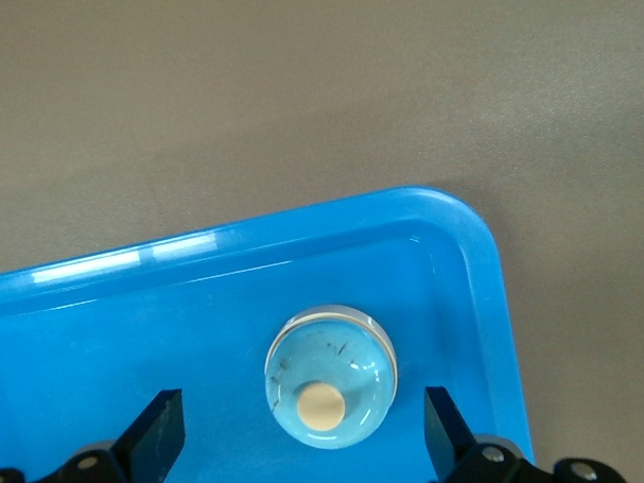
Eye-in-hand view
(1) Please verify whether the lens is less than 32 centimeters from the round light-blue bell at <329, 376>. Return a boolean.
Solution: true
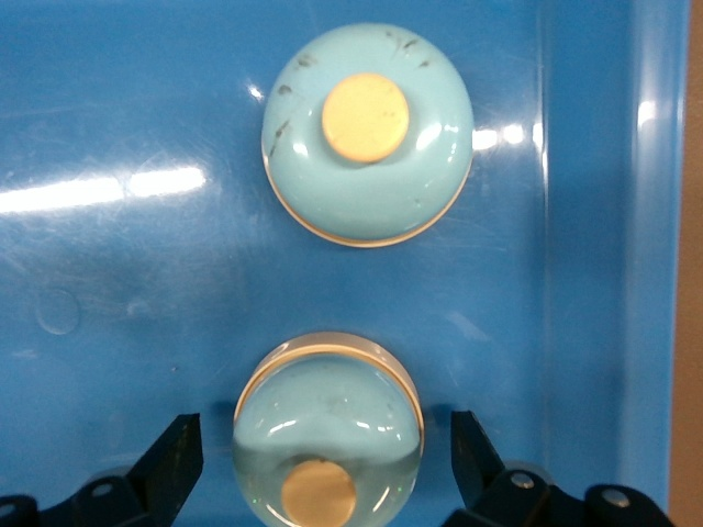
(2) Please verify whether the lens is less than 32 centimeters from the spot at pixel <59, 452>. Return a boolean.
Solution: true
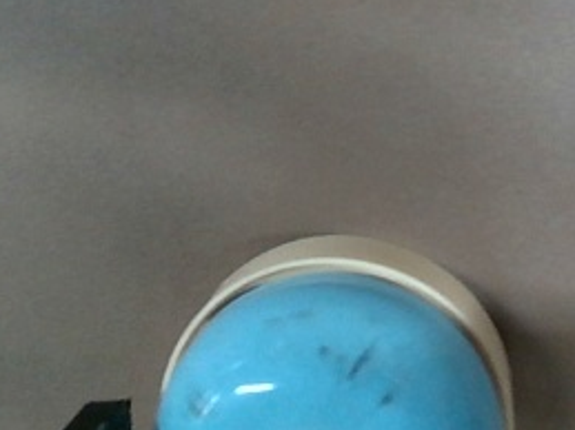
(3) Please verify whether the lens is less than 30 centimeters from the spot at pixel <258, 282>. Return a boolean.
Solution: true
